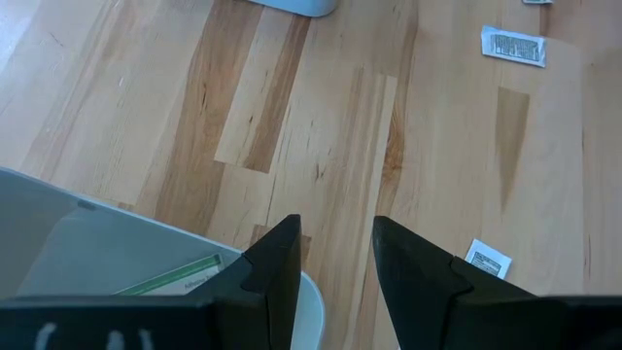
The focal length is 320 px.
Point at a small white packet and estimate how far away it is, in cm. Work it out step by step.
Location: (508, 45)
Endpoints: (481, 39), (545, 53)
Apparent size = √((545 - 481)² + (53 - 39)²) = 66 px
Physical size ≈ 6.6 cm
Depth = focal length × physical size / apparent size = 320 × 6.6 / 66 = 32.0 cm
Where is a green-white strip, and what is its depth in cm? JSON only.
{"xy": [208, 262], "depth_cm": 22.1}
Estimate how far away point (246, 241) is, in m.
0.232
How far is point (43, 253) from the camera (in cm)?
21.4
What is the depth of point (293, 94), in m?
0.266
